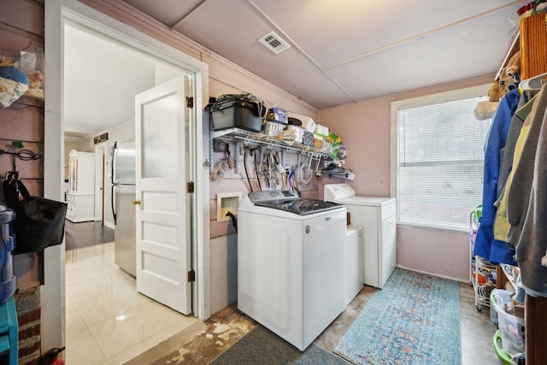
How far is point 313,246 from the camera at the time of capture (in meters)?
1.58

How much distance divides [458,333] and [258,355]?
5.01 feet

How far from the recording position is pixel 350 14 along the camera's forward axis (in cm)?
146

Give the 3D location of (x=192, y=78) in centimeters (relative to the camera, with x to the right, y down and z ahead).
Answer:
(-67, -87, 187)

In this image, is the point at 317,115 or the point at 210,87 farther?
the point at 317,115

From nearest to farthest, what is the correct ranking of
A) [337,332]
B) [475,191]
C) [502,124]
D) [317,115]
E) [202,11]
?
[502,124] < [202,11] < [337,332] < [475,191] < [317,115]

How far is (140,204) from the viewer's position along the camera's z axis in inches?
88.2

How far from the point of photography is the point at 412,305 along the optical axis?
6.81ft

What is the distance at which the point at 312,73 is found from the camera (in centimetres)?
230

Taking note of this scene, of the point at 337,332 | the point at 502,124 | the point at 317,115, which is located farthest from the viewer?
the point at 317,115

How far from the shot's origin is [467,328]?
1760mm

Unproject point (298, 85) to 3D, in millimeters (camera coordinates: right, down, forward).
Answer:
(287, -1110, 2549)

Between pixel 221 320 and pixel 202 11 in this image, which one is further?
pixel 221 320

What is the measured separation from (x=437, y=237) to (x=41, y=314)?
11.4ft

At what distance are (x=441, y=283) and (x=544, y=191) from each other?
235 centimetres

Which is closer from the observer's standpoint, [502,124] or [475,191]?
[502,124]

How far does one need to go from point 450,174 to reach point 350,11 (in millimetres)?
2190

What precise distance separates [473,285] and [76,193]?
8.22 metres

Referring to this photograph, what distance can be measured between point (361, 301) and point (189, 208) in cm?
184

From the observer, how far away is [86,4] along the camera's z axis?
1243 mm

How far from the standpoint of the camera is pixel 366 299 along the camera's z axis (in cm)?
220

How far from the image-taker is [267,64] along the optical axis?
82.5 inches

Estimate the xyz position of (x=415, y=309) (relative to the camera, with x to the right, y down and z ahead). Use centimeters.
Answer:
(128, 114, 201)
